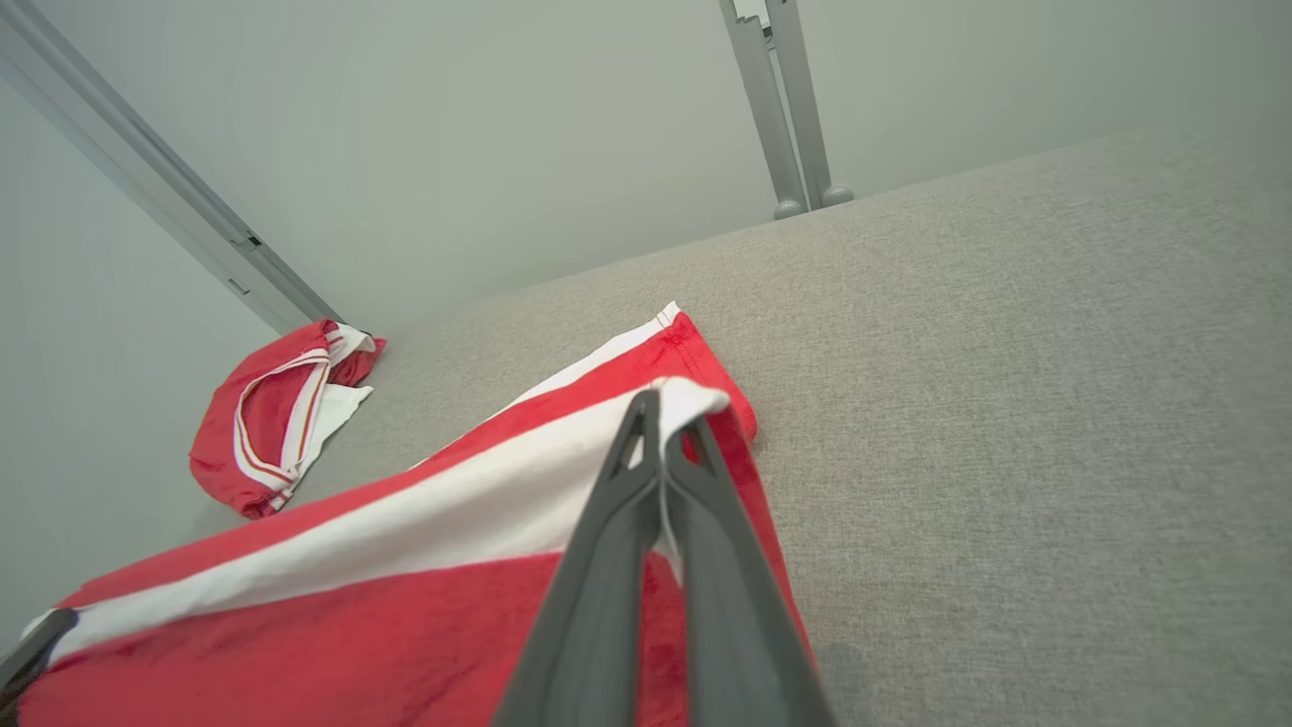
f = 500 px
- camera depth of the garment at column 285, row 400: 48.5 cm
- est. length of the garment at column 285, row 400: 19.9 cm
